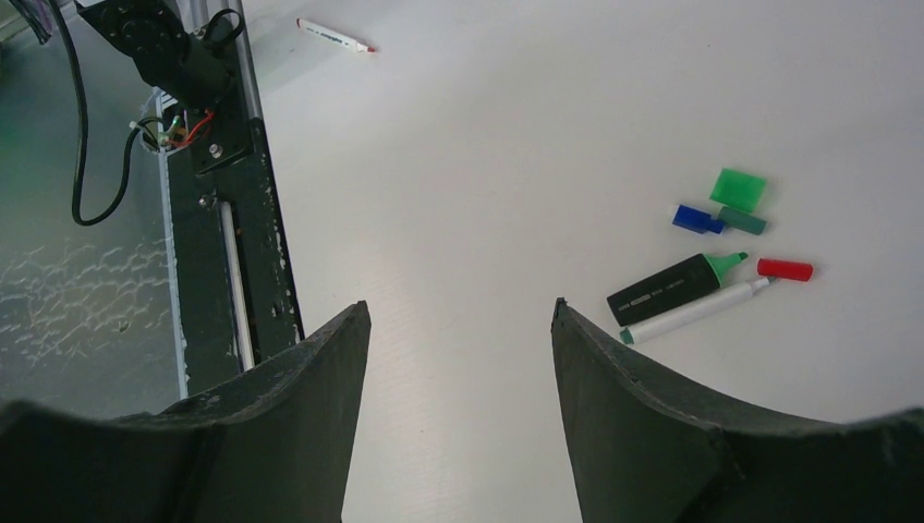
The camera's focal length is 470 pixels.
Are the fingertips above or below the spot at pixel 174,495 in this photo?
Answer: The fingertips appear above the spot at pixel 174,495 in the photo.
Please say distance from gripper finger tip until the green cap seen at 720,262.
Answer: The separation between the fingertips and the green cap seen at 720,262 measures 9.9 in.
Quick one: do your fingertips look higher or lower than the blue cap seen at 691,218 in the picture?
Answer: In the picture, the fingertips appear lower than the blue cap seen at 691,218.
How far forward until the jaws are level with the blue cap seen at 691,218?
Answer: The approach depth from the fingertips to the blue cap seen at 691,218 is about 6.2 in.
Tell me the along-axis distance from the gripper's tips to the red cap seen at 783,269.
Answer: The forward distance from the fingertips along the gripper's axis to the red cap seen at 783,269 is 4.4 in.
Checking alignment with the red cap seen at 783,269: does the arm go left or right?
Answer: To line up with the red cap seen at 783,269, the gripper must shift right.
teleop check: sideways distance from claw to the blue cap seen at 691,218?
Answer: To be in line with the blue cap seen at 691,218, the fingertips should slide 6.5 in right.
